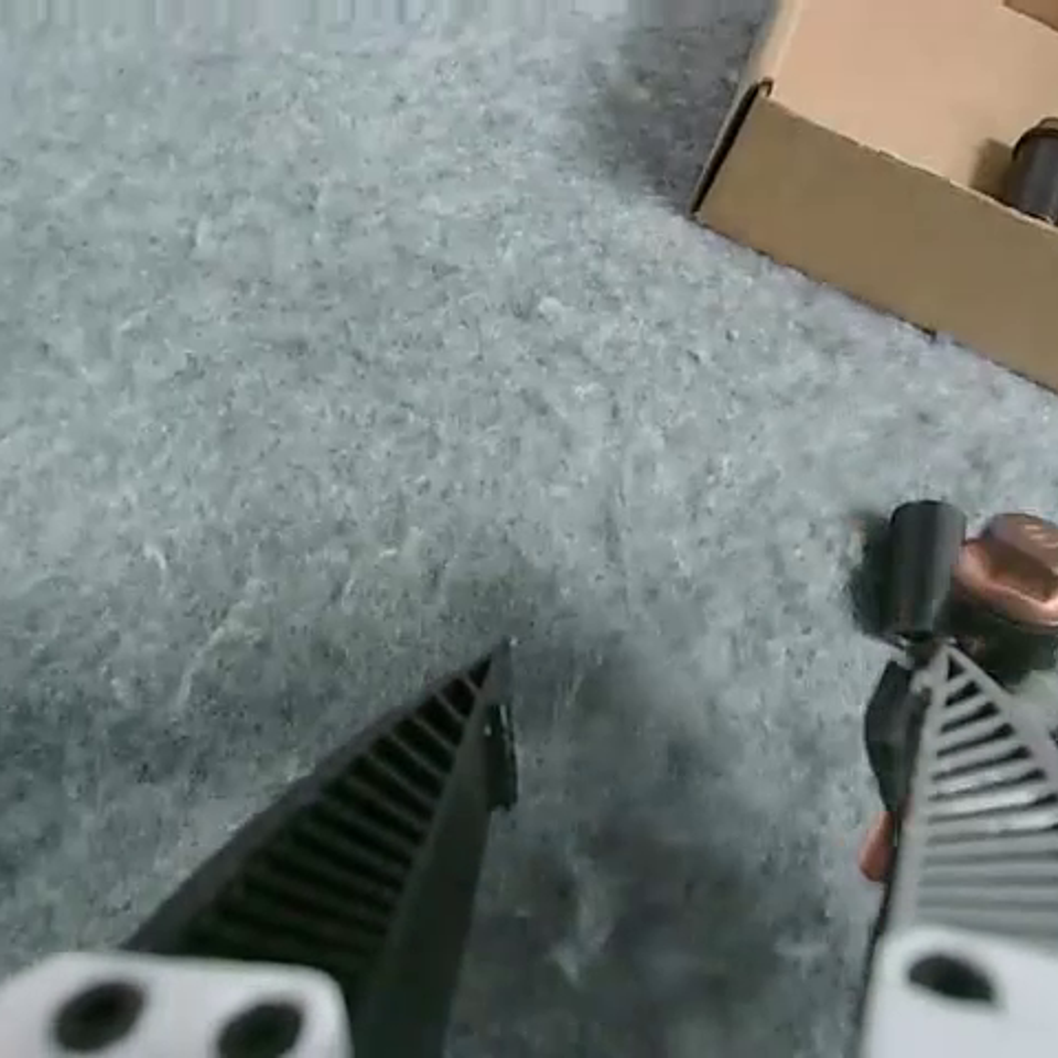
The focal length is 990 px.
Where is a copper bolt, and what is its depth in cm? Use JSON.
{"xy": [1030, 571], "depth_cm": 13.3}
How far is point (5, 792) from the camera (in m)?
0.19
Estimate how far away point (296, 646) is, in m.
0.21
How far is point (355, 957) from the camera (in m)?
0.08
